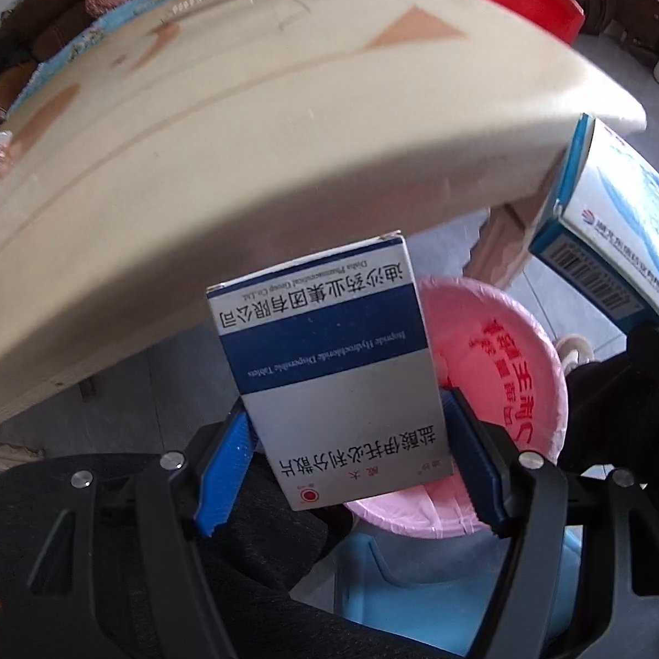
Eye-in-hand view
1. If something struck the pink bin liner near (509, 397) on its right as seen in the photo, would the pink bin liner near (509, 397) move toward the edge or the middle of the frame?
A. the middle
B. the edge
A
2. Should the camera swing left or right to bring the pink bin liner near (509, 397) toward the centre of the view?
A. right
B. left
A
